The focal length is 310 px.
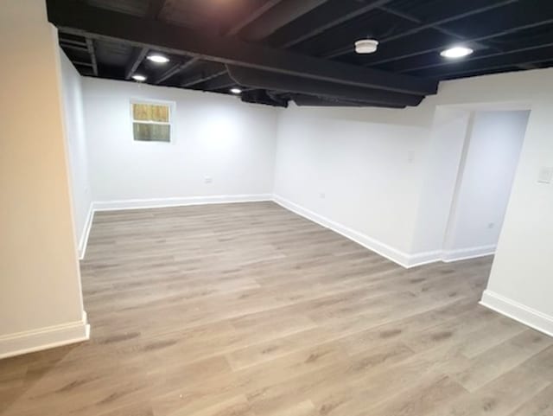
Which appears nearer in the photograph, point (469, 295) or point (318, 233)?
point (469, 295)

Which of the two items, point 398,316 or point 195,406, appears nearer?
point 195,406

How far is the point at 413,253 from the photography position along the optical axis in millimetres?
4027

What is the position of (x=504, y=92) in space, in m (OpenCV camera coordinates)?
(2.18, -1.10, 2.96)

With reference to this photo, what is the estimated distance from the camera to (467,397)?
6.66 ft

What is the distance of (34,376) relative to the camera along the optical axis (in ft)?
6.50

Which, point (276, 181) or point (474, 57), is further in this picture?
point (276, 181)

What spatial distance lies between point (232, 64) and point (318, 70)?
733 millimetres

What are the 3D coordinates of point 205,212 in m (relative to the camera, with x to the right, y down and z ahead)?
(-1.35, 0.08, 5.89)

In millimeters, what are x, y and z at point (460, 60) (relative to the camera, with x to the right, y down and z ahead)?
(1541, -1240, 2600)

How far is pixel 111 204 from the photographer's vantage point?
564cm

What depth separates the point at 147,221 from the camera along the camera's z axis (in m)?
5.12

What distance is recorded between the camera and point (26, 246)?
6.61ft

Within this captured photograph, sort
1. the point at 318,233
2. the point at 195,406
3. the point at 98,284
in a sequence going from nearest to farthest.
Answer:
the point at 195,406 < the point at 98,284 < the point at 318,233

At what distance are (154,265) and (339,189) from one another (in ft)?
10.1

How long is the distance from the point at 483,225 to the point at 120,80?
6139 mm

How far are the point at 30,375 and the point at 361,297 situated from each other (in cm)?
273

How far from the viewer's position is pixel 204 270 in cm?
357

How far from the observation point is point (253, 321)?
8.80ft

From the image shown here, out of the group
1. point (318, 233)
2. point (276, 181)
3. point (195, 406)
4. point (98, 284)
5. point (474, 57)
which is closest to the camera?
point (195, 406)

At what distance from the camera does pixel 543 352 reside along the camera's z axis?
2537 mm

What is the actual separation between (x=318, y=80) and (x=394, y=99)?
0.97 m

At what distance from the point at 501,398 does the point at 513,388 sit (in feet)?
0.56
